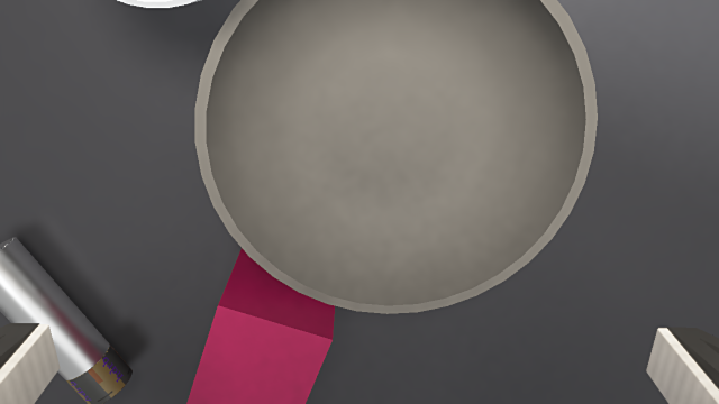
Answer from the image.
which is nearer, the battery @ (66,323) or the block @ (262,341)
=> The block is closer to the camera.
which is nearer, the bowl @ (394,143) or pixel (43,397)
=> The bowl @ (394,143) is closer to the camera.
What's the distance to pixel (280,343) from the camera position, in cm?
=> Roughly 15.8cm.
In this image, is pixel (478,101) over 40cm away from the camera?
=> no
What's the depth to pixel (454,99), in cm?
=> Maybe 17.1cm.
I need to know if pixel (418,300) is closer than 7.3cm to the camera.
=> no
